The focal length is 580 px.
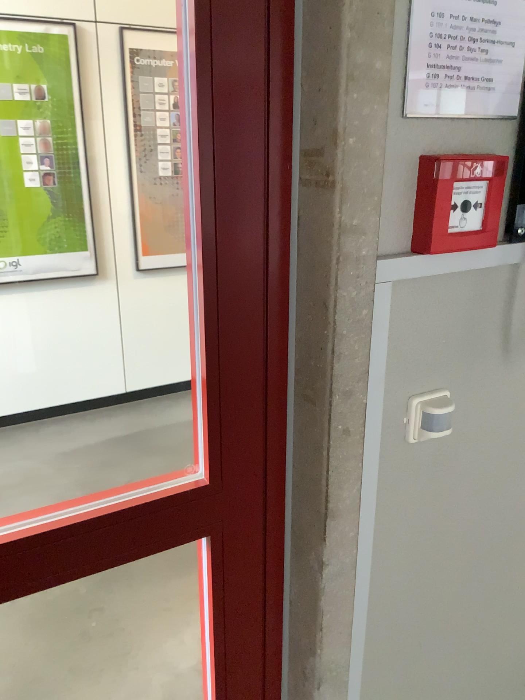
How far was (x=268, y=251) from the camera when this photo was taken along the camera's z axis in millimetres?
800

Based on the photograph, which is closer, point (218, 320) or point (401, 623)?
point (218, 320)

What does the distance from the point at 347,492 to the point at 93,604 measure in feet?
5.12

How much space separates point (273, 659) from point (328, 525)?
0.30 metres

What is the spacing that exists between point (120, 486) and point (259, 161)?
1.67 feet

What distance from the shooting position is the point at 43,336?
127 inches

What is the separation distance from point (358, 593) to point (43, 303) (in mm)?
2641

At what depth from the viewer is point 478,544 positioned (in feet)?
3.91

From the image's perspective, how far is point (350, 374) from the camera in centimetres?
88

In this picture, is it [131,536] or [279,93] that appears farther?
[131,536]

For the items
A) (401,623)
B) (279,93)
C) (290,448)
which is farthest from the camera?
(401,623)

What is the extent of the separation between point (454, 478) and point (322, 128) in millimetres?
691

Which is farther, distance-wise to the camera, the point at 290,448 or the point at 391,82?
the point at 290,448

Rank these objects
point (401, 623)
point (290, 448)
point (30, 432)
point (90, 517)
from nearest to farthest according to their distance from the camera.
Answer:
1. point (90, 517)
2. point (290, 448)
3. point (401, 623)
4. point (30, 432)

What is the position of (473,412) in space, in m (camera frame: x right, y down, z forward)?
(0.38, 0.13, 1.05)

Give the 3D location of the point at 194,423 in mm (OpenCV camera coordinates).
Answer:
(-96, 116, 835)

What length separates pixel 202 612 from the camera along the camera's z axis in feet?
3.19

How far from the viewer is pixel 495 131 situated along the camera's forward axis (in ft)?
2.87

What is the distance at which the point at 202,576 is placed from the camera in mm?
957

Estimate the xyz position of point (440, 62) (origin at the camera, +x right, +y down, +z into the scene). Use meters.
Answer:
(0.24, -0.38, 0.79)

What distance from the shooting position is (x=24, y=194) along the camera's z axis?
304 cm

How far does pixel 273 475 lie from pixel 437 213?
1.50ft

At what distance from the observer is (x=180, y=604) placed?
2.18 meters
